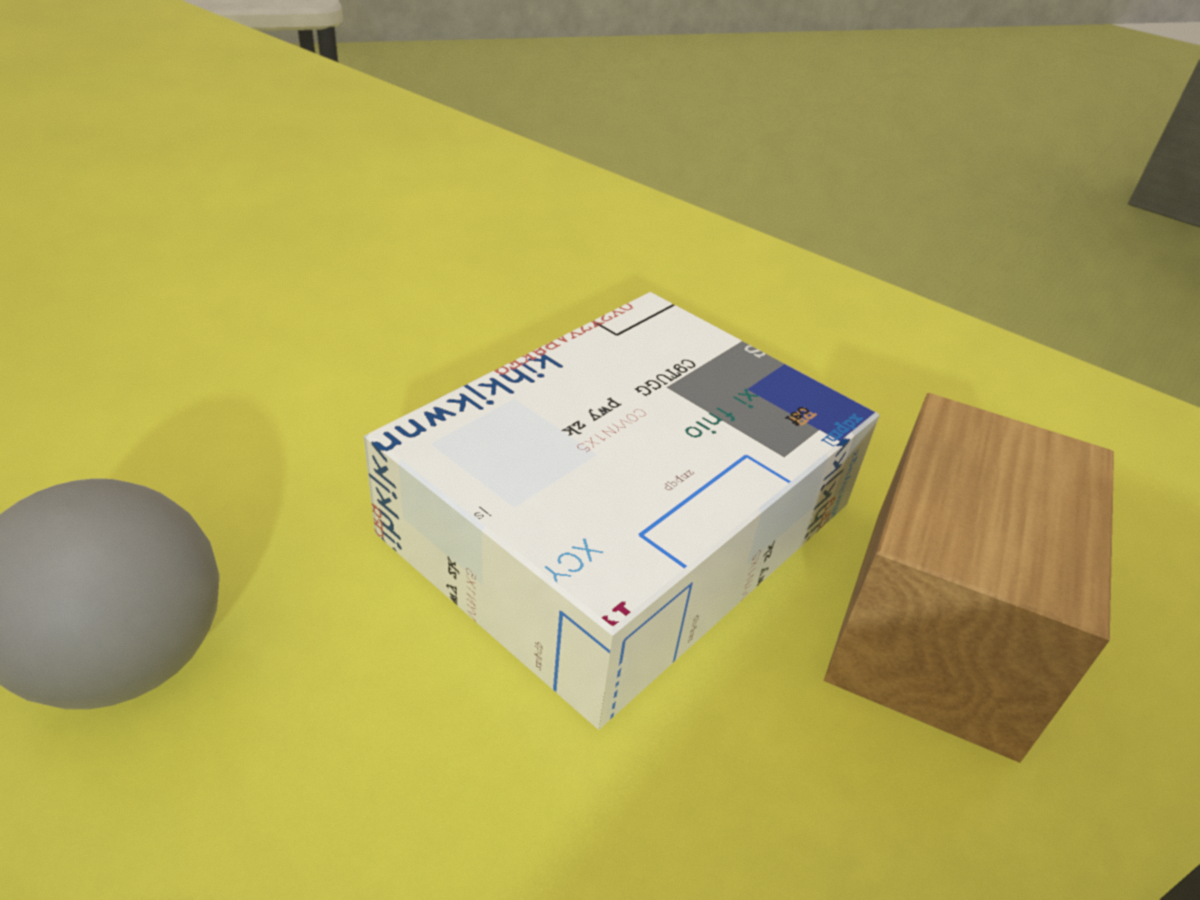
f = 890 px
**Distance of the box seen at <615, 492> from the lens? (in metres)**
0.172

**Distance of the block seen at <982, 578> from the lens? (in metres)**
0.151

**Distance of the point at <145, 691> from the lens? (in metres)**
0.153

